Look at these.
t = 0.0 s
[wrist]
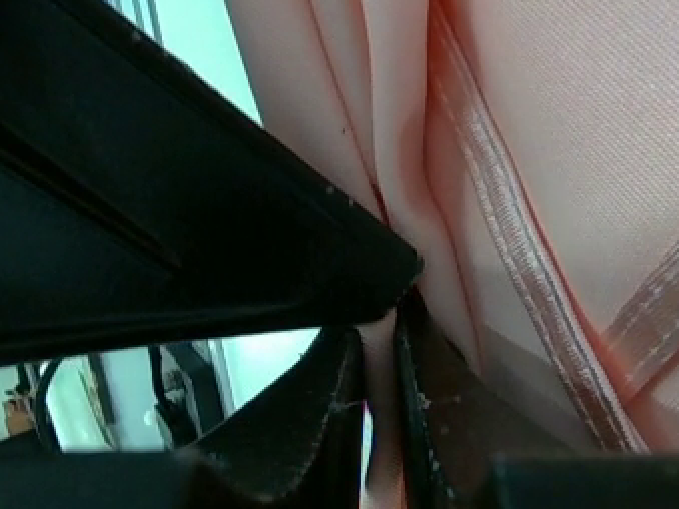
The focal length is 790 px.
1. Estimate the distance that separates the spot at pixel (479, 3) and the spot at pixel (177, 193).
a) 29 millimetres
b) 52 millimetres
b) 52 millimetres
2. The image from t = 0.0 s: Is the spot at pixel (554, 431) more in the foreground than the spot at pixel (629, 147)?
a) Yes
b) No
b) No
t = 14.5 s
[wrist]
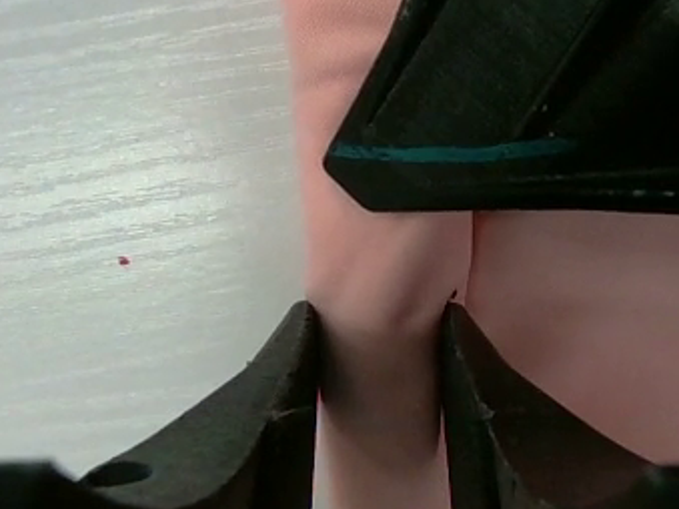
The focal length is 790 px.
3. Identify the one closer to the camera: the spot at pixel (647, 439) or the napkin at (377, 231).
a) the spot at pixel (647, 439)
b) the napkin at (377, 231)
b) the napkin at (377, 231)
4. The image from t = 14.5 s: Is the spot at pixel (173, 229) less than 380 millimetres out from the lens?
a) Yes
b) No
a) Yes
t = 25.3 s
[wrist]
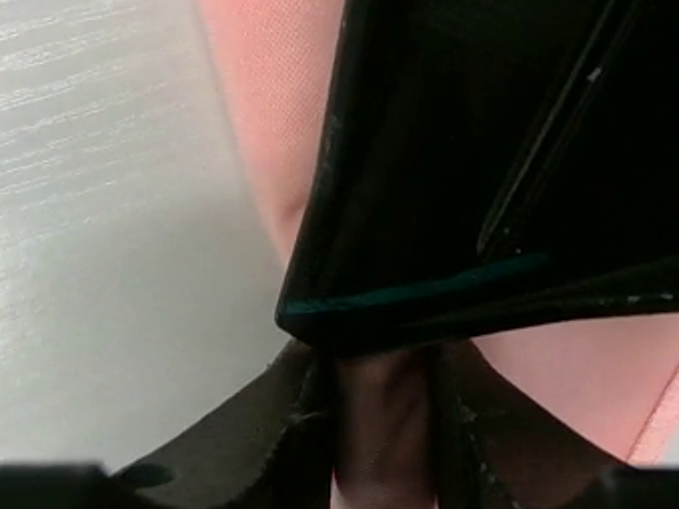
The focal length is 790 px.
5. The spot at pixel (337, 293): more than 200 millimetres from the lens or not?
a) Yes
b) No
b) No
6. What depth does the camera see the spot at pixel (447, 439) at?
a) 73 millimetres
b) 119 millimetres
b) 119 millimetres
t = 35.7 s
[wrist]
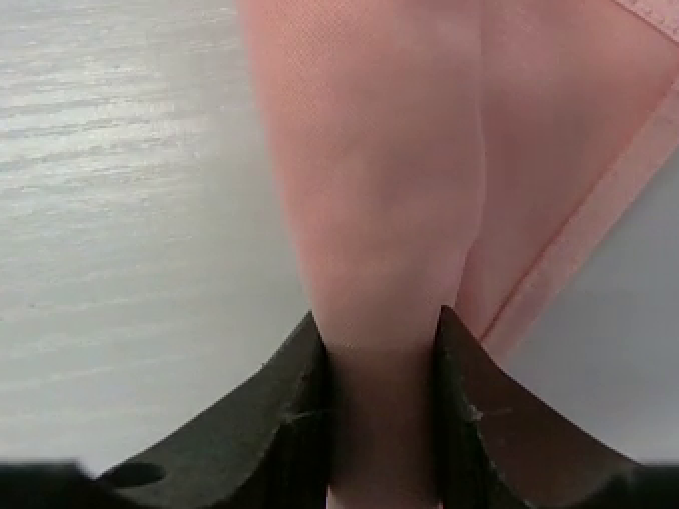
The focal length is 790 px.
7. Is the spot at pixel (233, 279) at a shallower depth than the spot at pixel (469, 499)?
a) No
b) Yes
a) No
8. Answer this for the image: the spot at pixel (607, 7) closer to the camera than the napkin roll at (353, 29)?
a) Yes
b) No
b) No
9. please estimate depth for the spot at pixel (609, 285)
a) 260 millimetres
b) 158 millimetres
b) 158 millimetres
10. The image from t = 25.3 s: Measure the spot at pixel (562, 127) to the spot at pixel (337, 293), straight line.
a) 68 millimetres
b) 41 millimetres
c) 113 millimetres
b) 41 millimetres
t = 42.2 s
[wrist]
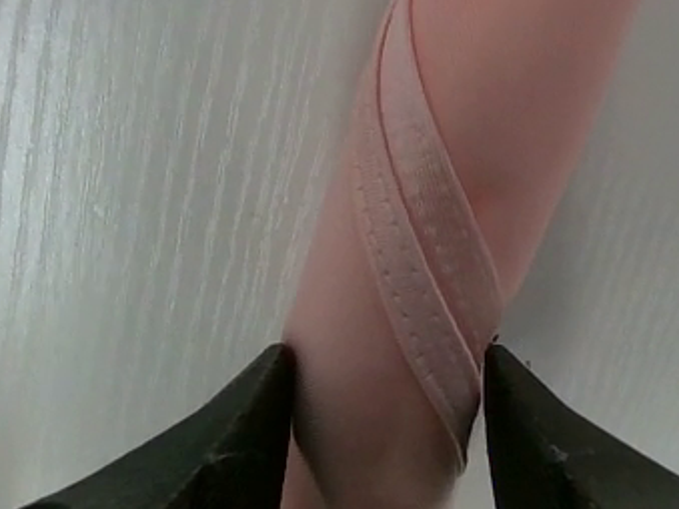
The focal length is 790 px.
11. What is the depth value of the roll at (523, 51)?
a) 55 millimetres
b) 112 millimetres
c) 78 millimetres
b) 112 millimetres
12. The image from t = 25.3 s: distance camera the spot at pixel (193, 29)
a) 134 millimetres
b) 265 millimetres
a) 134 millimetres
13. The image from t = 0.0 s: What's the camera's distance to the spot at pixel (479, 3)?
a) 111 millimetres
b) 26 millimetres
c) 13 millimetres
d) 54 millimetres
a) 111 millimetres
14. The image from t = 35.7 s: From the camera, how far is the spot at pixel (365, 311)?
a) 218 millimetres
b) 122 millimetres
b) 122 millimetres
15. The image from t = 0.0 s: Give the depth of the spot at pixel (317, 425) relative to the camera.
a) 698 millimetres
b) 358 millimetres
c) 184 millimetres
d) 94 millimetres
d) 94 millimetres
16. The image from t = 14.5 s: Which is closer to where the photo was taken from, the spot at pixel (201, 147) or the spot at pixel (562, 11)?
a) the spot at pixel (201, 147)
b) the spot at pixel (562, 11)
b) the spot at pixel (562, 11)
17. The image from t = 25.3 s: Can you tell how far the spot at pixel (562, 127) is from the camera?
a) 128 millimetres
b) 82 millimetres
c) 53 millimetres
b) 82 millimetres
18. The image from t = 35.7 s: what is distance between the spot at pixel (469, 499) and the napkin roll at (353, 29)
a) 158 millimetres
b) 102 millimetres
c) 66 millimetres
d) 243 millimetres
c) 66 millimetres
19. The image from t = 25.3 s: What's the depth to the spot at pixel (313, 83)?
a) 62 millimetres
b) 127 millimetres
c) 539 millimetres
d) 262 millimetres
b) 127 millimetres
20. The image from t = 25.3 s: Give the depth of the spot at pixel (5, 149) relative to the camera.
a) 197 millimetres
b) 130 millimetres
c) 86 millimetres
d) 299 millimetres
b) 130 millimetres
